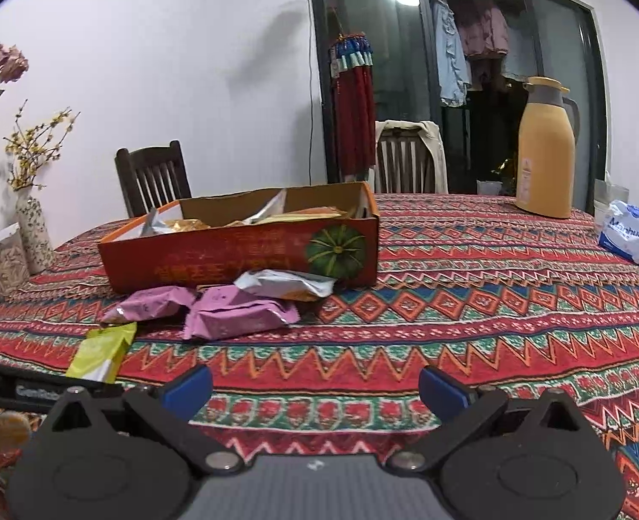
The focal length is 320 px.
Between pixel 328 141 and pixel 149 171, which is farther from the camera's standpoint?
pixel 328 141

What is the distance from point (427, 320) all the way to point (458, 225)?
29.9 centimetres

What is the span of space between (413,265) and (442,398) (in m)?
0.261

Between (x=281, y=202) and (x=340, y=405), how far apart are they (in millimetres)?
228

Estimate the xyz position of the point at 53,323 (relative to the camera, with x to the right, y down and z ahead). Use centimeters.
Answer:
(-32.8, 6.7, 28.3)

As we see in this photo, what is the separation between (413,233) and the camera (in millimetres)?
460

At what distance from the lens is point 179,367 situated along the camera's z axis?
212 mm

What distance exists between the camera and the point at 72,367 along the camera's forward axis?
0.591 feet

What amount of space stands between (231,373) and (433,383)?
0.479 ft

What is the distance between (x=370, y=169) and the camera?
5.211 feet

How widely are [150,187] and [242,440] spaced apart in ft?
3.748

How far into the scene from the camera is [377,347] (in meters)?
0.220

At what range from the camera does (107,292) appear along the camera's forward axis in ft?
1.139

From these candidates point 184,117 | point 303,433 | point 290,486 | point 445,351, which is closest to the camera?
point 290,486

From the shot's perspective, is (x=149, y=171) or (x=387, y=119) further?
(x=387, y=119)

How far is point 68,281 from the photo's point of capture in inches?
16.02

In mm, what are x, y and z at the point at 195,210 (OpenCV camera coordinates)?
(-216, -91, 523)

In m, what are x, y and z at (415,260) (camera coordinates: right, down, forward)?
(0.113, -0.001, 0.364)

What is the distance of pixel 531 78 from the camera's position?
48.7cm

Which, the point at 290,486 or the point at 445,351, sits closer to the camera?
the point at 290,486

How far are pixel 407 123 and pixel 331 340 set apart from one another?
64.36 inches

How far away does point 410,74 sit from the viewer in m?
1.827

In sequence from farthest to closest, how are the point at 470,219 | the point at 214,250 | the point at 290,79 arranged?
the point at 290,79 > the point at 470,219 > the point at 214,250
